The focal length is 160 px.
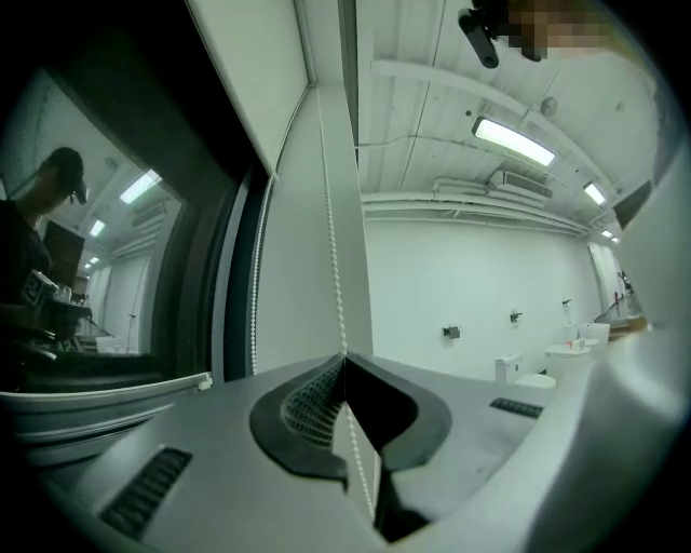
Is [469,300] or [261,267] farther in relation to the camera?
[469,300]

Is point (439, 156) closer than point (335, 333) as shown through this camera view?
No

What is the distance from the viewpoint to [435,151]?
1.471 metres

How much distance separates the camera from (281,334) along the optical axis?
0.300 metres

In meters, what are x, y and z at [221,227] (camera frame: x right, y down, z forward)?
(-0.243, -0.096, 0.268)

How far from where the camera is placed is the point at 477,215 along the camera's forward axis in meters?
2.072

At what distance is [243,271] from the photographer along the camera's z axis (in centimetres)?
29.6

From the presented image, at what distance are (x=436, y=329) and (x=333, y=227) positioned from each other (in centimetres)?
186.9

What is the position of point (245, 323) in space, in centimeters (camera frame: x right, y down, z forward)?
(-18.7, 8.9, 27.1)

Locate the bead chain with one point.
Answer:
(330, 227)

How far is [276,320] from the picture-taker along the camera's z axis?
0.308m

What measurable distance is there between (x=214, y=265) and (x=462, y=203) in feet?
8.401

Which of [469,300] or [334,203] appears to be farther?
[469,300]

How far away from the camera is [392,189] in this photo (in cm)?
204.9

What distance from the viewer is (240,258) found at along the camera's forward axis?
11.91 inches

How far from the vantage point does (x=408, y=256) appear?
78.55 inches

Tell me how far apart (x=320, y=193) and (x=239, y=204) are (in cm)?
19.4

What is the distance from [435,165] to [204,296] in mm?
2422
